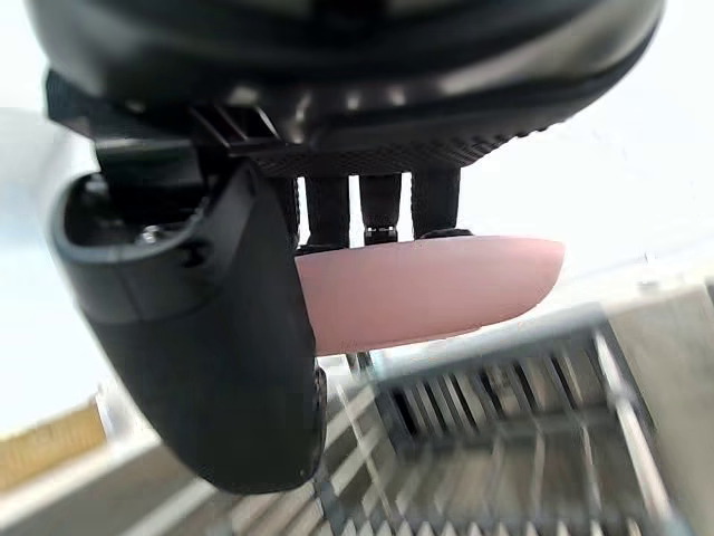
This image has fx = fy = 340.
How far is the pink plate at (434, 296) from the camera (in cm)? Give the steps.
True span: about 2.6 cm
Endpoints: (428, 241), (440, 337)
Apparent span = sqrt((440 - 428)^2 + (337 - 241)^2) = 97 px
Distance from the camera = focal length * true span / apparent span = 340 * 2.6 / 97 = 9.1 cm
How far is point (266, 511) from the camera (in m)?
0.200
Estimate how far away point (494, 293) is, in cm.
9.0
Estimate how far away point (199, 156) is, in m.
0.050
